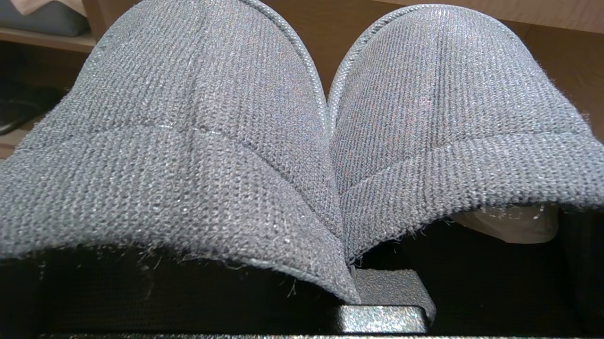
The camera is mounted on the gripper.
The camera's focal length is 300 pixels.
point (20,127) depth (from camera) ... 36.7 inches.
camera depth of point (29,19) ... 26.8 inches.
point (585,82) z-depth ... 30.7 inches.
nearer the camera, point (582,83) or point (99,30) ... Point (99,30).
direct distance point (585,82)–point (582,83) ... 0.2 inches.
